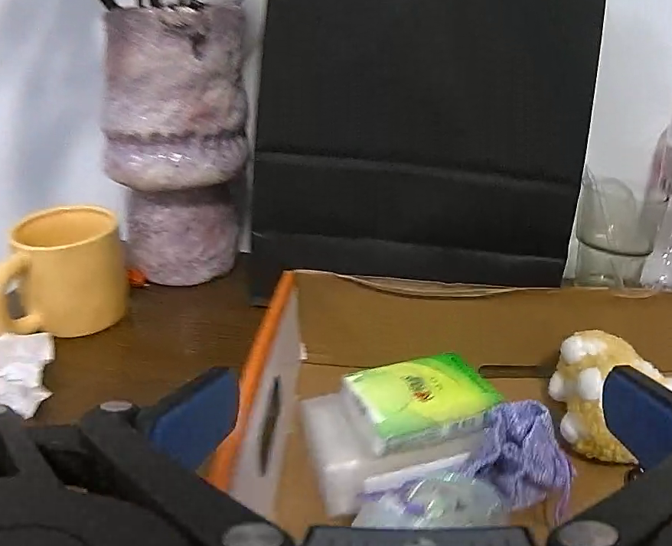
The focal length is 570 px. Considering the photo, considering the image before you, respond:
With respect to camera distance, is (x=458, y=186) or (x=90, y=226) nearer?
(x=458, y=186)

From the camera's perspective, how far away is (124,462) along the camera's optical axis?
0.081 m

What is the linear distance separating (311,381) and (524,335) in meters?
0.152

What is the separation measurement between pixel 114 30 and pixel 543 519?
458 mm

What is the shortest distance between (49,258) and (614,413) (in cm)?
39.0

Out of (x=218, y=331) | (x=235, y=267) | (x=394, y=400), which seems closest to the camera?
(x=394, y=400)

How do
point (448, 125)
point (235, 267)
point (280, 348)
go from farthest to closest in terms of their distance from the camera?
point (235, 267) → point (448, 125) → point (280, 348)

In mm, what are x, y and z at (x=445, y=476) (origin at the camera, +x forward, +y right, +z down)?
(227, 44, 86)

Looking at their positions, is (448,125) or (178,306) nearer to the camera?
(448,125)

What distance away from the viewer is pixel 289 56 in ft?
1.336

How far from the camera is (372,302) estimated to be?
1.264ft

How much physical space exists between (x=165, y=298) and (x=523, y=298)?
30.2 cm

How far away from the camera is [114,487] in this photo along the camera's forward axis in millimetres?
85

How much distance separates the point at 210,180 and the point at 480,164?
219 mm

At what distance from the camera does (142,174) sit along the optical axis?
0.448m

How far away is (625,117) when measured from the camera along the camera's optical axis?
1.618 feet

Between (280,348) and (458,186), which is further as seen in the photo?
(458,186)

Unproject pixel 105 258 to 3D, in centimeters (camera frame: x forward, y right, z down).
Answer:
(42.2, -18.1, -0.9)

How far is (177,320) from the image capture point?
458mm

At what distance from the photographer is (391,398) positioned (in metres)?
0.272

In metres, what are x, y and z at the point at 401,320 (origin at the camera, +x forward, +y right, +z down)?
(0.388, 0.044, 0.033)

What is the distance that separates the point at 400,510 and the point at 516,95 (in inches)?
12.12

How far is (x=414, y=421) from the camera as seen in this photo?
0.845 feet
